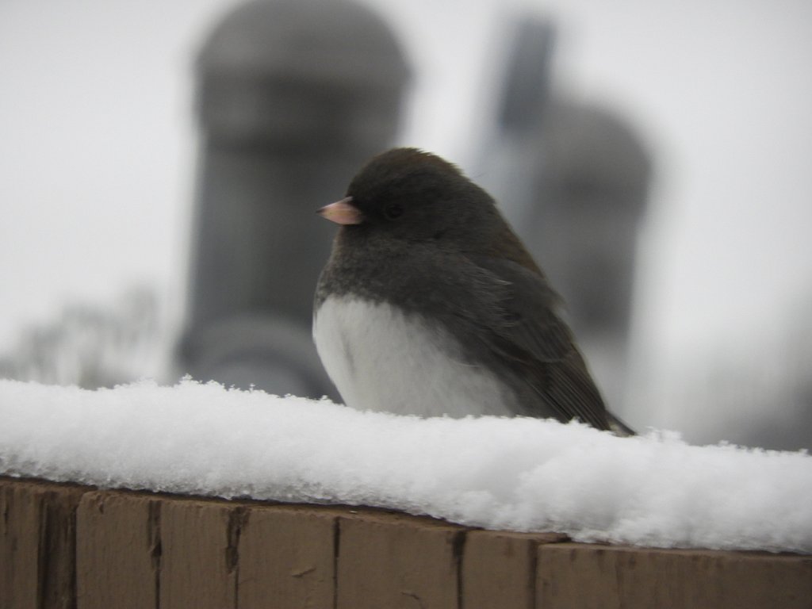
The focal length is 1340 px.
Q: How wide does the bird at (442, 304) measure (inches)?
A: 2.6 inches
